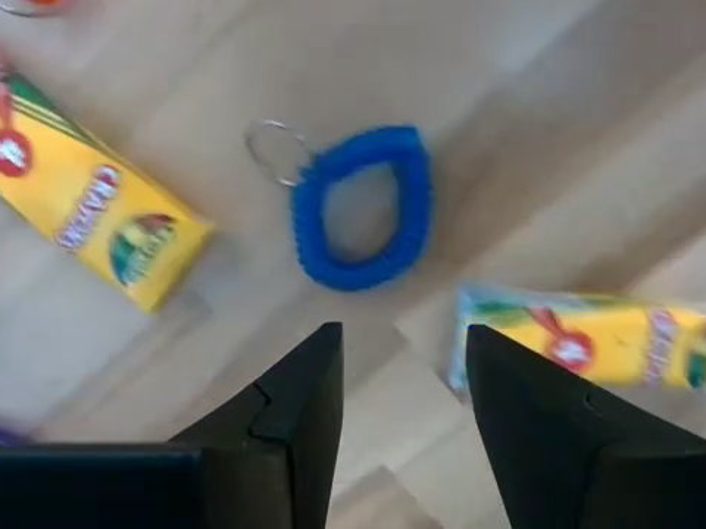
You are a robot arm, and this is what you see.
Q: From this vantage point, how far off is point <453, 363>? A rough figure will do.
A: 7 in
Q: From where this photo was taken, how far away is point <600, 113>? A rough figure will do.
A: 6 in
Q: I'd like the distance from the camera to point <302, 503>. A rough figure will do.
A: 3 in
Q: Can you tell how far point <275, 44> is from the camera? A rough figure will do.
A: 6 in
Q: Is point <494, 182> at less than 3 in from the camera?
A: nope
